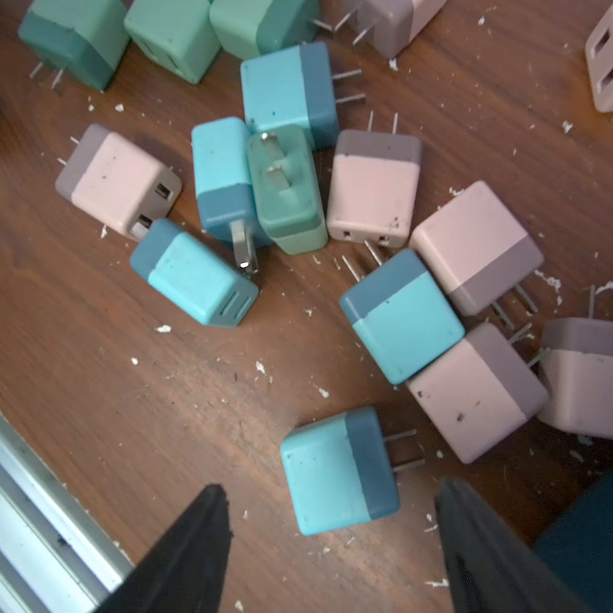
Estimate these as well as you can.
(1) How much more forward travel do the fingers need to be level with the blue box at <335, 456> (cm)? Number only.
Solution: 5.1
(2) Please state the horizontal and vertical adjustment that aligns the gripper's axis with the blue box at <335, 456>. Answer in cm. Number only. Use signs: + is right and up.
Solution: [0.5, -4.0]
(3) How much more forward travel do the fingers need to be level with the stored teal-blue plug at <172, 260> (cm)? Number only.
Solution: 8.9
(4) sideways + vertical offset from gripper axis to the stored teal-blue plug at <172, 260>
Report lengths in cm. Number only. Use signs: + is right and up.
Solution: [-7.2, 3.5]
